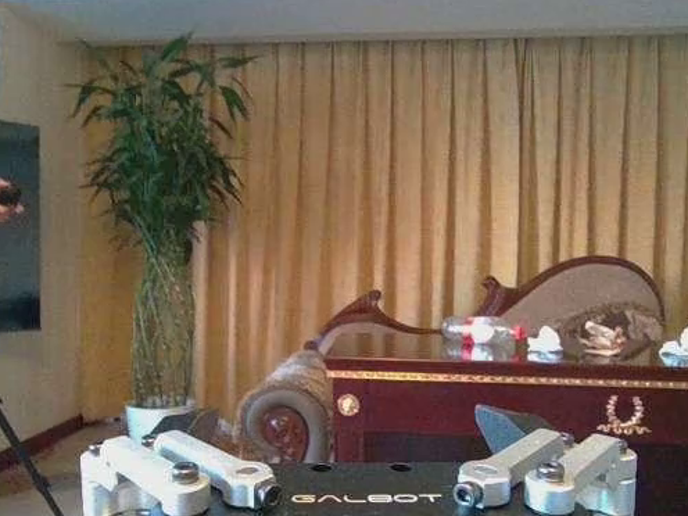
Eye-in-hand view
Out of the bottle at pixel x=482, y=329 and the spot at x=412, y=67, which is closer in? the bottle at pixel x=482, y=329
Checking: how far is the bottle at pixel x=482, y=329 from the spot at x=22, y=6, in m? 2.72 metres
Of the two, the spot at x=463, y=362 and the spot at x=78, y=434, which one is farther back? the spot at x=78, y=434
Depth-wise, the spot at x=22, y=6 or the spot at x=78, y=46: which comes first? the spot at x=22, y=6
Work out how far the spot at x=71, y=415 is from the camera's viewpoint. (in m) 3.17 metres
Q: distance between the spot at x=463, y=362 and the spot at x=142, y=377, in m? 1.95 metres
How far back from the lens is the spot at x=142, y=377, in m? 2.57 metres
